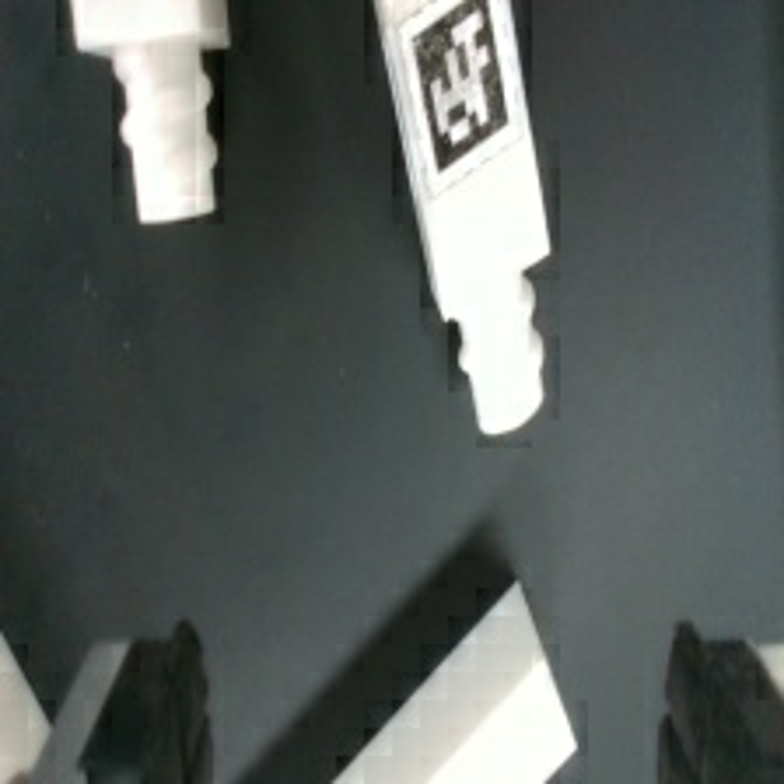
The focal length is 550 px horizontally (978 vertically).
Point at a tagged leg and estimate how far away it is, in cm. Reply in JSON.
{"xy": [474, 194], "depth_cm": 14.2}
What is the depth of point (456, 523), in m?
0.189
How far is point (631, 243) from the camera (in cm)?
17.9
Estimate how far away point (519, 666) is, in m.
0.172
